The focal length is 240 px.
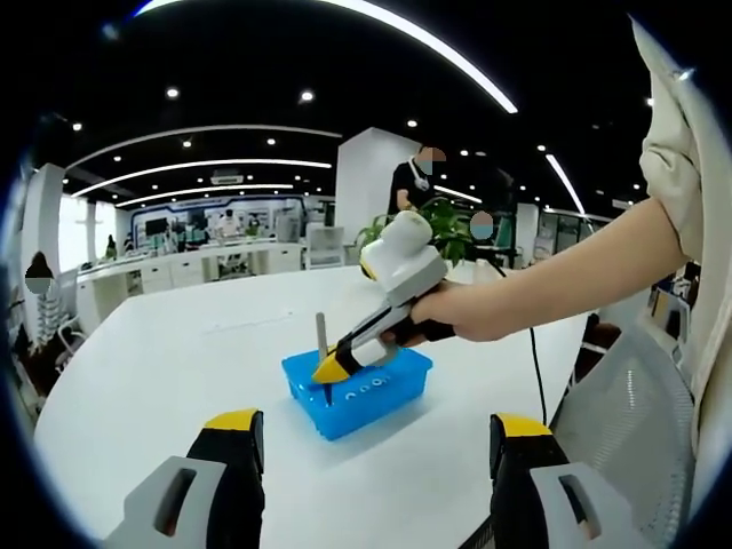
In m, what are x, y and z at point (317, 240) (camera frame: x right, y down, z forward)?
(-0.808, -0.746, 2.974)

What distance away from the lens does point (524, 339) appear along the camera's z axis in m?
0.491

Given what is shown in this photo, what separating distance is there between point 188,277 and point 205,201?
3.541 meters

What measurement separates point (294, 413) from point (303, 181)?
5.760 metres

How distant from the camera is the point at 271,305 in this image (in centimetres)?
65.0

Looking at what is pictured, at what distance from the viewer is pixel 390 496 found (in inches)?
6.49

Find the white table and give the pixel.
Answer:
[173, 356]

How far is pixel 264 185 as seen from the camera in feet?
15.510

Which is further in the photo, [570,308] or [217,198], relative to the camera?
[217,198]

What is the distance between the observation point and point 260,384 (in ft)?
1.023

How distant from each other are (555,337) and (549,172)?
4.775m

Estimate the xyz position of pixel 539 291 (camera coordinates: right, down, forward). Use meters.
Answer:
(0.134, -0.006, 0.172)

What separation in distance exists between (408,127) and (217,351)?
384.0 cm

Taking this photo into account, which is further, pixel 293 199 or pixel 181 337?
pixel 293 199

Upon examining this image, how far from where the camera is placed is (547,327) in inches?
21.80

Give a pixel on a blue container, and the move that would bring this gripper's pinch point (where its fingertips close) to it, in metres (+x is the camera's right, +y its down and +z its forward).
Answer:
[383, 403], offset (0.001, 0.065, 0.151)

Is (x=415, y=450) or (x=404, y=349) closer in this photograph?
(x=415, y=450)

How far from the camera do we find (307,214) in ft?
16.857

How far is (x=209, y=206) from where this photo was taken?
4161mm
